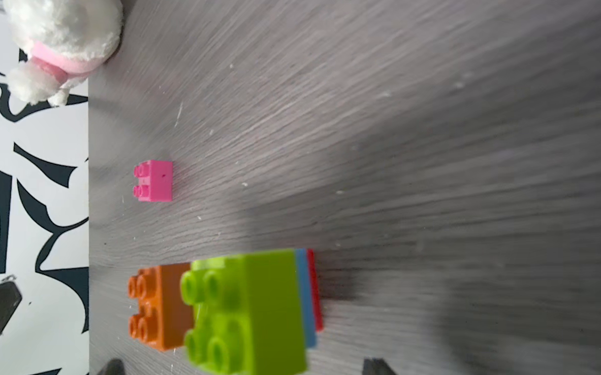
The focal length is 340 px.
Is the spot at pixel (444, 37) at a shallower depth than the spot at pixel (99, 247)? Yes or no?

yes

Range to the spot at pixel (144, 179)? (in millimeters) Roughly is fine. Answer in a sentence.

It's 272 millimeters away.

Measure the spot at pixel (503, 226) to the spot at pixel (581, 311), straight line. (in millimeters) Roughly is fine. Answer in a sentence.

That's roughly 22 millimeters.

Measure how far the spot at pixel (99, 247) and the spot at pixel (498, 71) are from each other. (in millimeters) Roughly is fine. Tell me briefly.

557 millimeters

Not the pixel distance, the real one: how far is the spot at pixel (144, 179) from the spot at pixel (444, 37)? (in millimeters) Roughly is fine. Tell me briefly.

Roughly 242 millimeters in a straight line.

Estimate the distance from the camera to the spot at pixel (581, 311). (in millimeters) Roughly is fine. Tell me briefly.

Roughly 85 millimeters from the viewpoint.

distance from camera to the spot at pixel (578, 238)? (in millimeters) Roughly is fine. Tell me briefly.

Roughly 86 millimeters from the viewpoint.

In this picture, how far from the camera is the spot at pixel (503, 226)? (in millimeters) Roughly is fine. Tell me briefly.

Looks like 97 millimeters.

